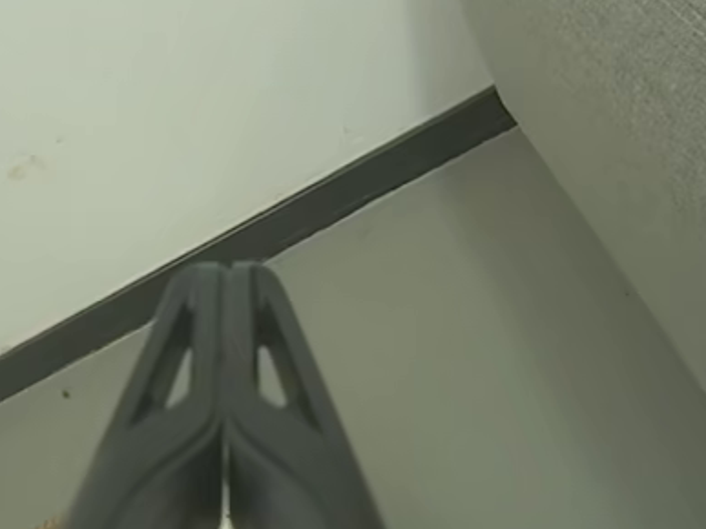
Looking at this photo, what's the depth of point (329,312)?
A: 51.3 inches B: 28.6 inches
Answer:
B
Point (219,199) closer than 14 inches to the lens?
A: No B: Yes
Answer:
A
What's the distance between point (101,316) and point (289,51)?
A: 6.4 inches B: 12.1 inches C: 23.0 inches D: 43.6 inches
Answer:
B
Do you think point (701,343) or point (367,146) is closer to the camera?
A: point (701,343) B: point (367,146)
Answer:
A
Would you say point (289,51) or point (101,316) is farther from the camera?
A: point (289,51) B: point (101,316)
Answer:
B
